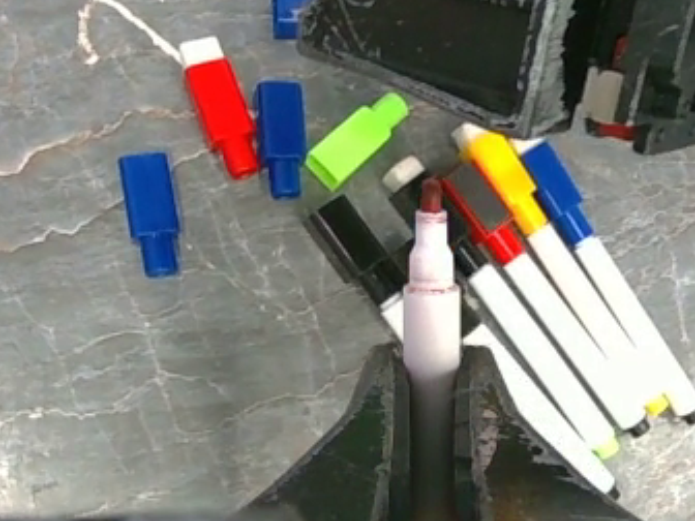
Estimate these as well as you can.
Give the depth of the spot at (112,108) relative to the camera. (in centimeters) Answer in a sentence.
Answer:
Seen from the camera, the spot at (112,108) lies at a depth of 24.0 centimeters.
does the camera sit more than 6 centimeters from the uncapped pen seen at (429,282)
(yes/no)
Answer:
Yes
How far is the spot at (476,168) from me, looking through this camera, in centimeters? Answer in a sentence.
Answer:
The distance from the camera to the spot at (476,168) is 25.2 centimeters.
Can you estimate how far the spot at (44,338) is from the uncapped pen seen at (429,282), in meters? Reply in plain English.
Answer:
Straight-line distance, the uncapped pen seen at (429,282) to the spot at (44,338): 0.138 meters.
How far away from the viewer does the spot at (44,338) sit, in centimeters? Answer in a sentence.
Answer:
From where the picture was taken, the spot at (44,338) is about 22.4 centimeters away.
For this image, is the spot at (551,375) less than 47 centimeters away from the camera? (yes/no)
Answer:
Yes
